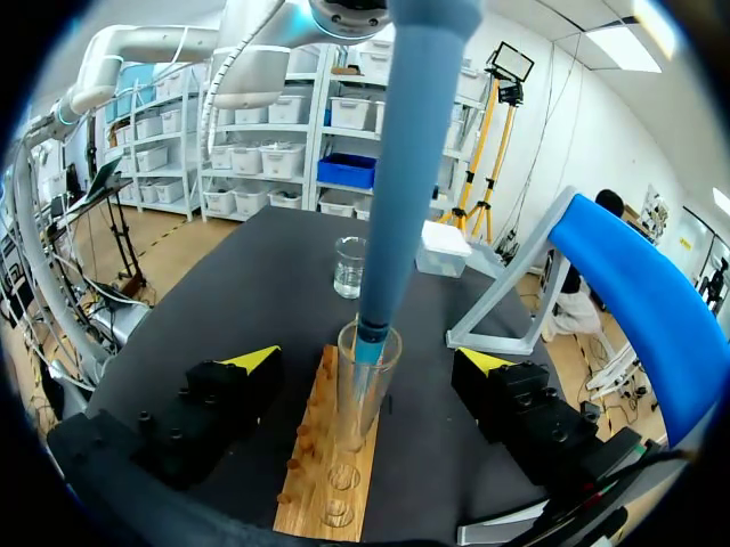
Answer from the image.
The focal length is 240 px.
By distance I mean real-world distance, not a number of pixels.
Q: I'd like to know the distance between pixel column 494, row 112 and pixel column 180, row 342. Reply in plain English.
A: Roughly 2.49 m in a straight line.
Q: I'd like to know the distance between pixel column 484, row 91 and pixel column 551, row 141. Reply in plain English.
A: Roughly 1.13 m in a straight line.
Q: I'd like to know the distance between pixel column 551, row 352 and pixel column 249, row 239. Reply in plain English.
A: Roughly 1.92 m in a straight line.
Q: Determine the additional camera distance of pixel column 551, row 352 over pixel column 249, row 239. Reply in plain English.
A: Something like 0.81 m.
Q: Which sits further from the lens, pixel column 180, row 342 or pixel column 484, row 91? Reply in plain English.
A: Farther: pixel column 484, row 91
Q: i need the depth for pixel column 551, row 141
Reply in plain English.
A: Close to 1.69 m.
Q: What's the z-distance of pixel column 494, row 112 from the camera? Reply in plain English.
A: 1.65 m, roughly.
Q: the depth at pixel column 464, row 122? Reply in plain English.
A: Around 1.67 m.
